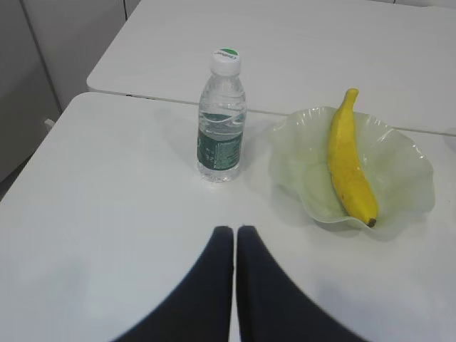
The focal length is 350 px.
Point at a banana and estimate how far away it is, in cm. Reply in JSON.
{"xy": [355, 194], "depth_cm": 42.5}
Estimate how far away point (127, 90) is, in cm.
60.6
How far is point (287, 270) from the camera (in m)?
0.391
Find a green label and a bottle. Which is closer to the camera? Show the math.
Green label: pixel (219, 156), depth ≈ 43.0 cm
Bottle: pixel (222, 101), depth ≈ 38.9 cm
Compare the depths: 38.9 < 43.0
Closer to the camera: bottle
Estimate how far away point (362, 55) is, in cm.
77.1
